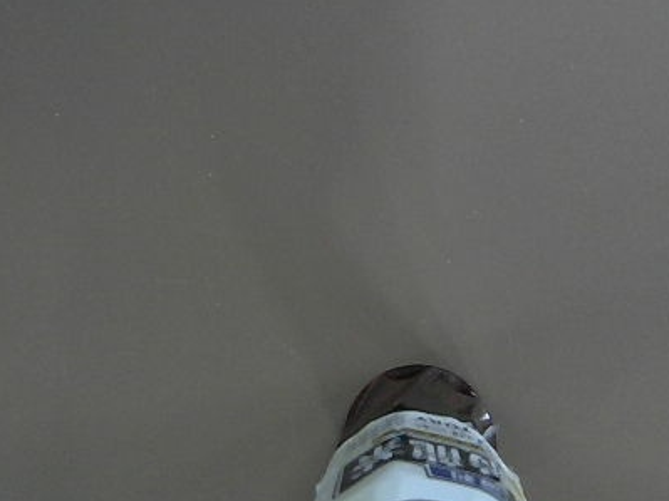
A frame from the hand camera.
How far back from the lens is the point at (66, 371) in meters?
0.365 meters
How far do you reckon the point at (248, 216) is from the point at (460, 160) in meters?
0.099 meters
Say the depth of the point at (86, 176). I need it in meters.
0.364 meters
